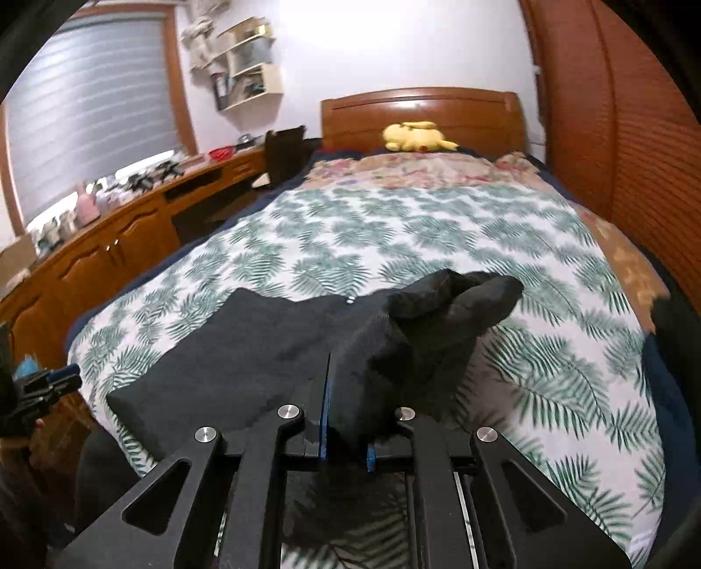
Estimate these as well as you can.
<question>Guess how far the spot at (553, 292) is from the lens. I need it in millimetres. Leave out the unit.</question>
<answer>383</answer>
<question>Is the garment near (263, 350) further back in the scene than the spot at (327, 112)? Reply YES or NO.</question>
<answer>NO.</answer>
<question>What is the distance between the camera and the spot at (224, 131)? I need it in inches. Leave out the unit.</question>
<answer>75.0</answer>
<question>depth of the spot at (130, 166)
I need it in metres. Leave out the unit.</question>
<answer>1.244</answer>
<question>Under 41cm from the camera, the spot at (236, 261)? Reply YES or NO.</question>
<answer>NO.</answer>
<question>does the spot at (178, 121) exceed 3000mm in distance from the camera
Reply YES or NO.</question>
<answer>NO.</answer>
